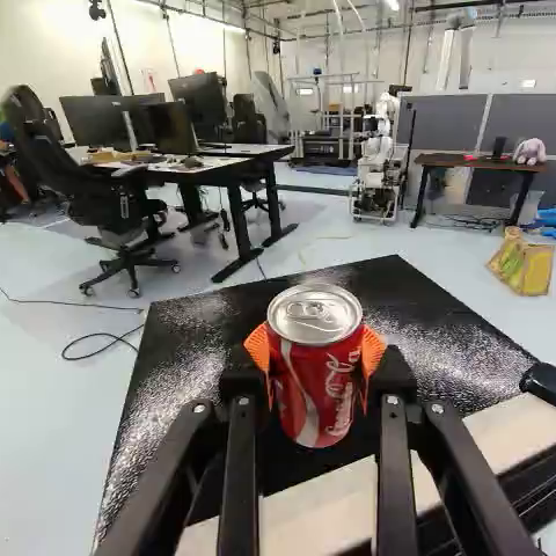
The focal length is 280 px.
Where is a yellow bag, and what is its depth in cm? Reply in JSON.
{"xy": [520, 263], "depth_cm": 182.7}
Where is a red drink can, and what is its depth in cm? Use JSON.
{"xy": [314, 319], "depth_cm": 15.4}
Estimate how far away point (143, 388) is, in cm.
30.8
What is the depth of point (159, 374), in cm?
32.4
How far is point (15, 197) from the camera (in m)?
3.66
